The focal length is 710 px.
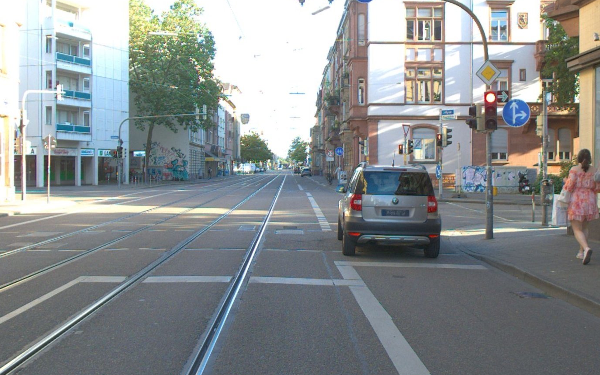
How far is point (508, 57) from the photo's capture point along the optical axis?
4818 centimetres

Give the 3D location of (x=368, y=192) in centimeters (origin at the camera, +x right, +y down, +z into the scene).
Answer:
(122, 8, 1251)

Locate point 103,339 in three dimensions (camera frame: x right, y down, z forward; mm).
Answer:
(-1846, 1366, 6736)

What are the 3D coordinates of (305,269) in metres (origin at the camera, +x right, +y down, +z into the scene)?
(0.08, 1.24, 11.34)

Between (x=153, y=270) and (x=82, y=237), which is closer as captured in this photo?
(x=153, y=270)

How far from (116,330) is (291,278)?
11.9ft

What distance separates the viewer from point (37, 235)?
17.6 metres

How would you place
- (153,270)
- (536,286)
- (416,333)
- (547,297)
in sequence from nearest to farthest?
1. (416,333)
2. (547,297)
3. (536,286)
4. (153,270)

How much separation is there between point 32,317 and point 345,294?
3703mm

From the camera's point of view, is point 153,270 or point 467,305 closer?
point 467,305

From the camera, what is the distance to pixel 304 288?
9.36 metres

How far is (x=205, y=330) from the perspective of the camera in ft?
22.7

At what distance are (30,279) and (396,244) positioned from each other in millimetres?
5994

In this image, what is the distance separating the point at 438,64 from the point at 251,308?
1679 inches

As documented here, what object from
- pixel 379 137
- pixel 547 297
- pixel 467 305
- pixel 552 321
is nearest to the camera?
pixel 552 321

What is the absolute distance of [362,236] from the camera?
1243cm

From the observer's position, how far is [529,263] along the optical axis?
11.3m

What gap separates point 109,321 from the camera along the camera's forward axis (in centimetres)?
738

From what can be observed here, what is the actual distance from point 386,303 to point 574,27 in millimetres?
9191

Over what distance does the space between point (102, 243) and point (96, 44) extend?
52717 mm

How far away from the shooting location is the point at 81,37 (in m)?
60.3

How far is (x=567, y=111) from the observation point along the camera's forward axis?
1852 inches
